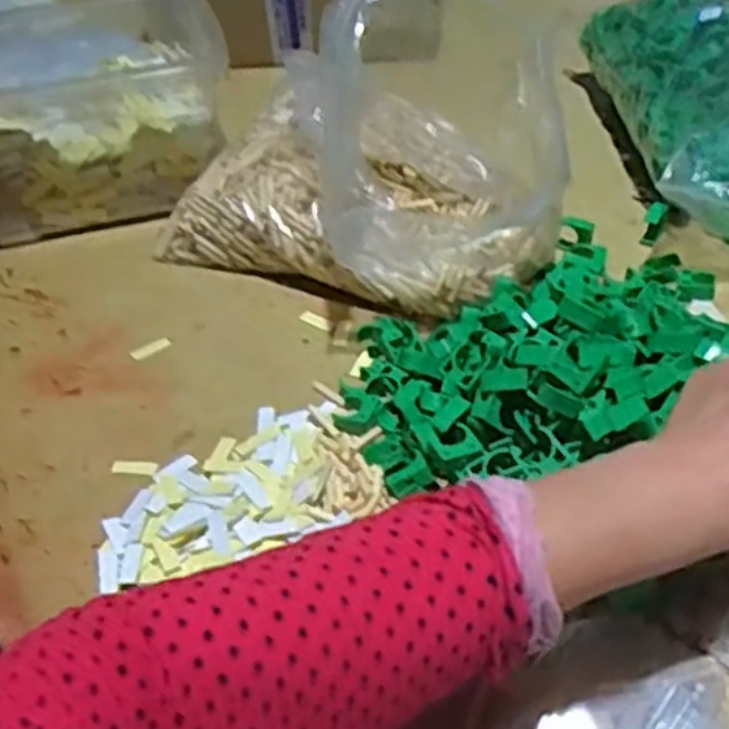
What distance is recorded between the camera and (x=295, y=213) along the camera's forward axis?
0.646 metres

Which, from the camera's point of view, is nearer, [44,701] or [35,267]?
[44,701]

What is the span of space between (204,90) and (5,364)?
0.264m

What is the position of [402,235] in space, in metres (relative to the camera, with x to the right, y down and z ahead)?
(0.026, -0.087, 0.635)

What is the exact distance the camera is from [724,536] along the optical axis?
355 mm

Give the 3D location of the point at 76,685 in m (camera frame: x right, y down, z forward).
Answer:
(-0.085, 0.095, 0.256)

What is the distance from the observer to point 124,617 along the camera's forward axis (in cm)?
27.8

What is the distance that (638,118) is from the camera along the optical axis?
2.408 feet

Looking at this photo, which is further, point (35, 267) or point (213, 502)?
point (35, 267)

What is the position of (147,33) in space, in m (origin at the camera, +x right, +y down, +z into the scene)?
(-0.224, -0.338, 0.969)

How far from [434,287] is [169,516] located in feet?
0.764

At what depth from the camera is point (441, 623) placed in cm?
30.7

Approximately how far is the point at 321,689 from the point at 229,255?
1.450 ft

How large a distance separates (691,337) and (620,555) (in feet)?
0.669

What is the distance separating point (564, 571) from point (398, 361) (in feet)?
0.845

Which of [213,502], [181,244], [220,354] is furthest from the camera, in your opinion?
[181,244]

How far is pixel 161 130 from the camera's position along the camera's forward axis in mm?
714

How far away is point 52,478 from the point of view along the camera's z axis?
0.527m

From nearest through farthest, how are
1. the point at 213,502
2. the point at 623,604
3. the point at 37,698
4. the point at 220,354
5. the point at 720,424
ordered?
1. the point at 37,698
2. the point at 720,424
3. the point at 623,604
4. the point at 213,502
5. the point at 220,354

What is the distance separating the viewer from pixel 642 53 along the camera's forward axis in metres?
0.756

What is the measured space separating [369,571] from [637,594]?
185 mm

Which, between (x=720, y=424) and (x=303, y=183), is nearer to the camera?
(x=720, y=424)

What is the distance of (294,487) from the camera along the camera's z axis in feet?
1.659
